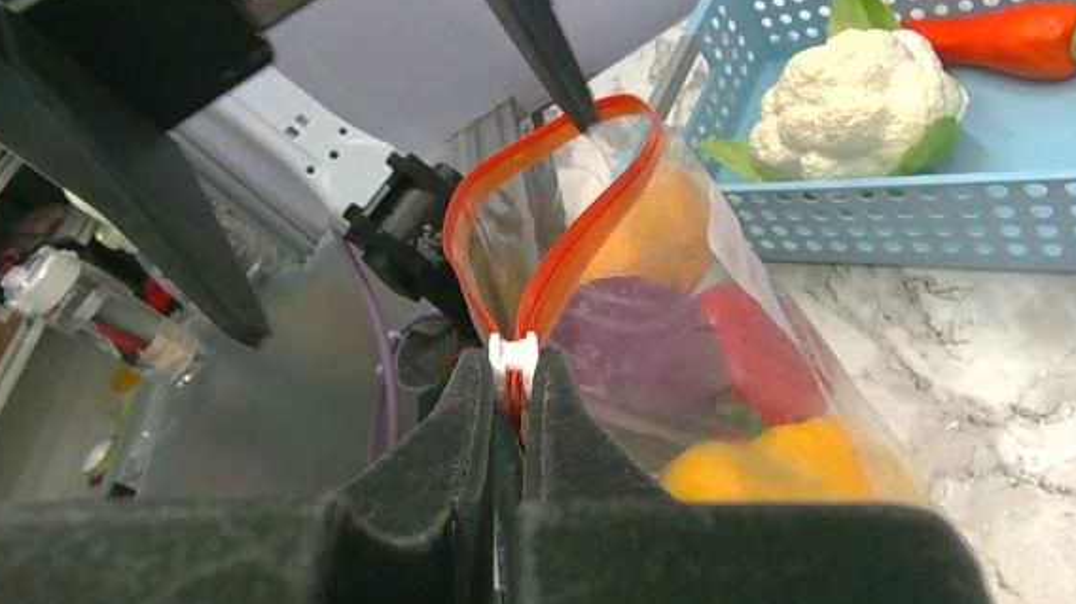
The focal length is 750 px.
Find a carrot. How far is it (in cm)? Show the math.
Pixel: (1048, 40)
Edge pixels: (1029, 4), (1029, 78)
Apparent size = 78 - 4 = 74 px
True size ≈ 4.2 cm
Depth = focal length · true size / apparent size = 750 · 4.2 / 74 = 42.6 cm
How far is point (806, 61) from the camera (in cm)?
43.0
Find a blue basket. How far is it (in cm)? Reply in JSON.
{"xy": [1044, 186], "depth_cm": 31.4}
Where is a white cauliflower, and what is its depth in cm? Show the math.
Pixel: (849, 103)
Edge pixels: (773, 170), (929, 43)
Apparent size = √((929 - 773)² + (170 - 43)²) = 201 px
True size ≈ 11.0 cm
Depth = focal length · true size / apparent size = 750 · 11.0 / 201 = 41.0 cm
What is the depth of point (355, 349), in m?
0.686
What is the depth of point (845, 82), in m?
0.412
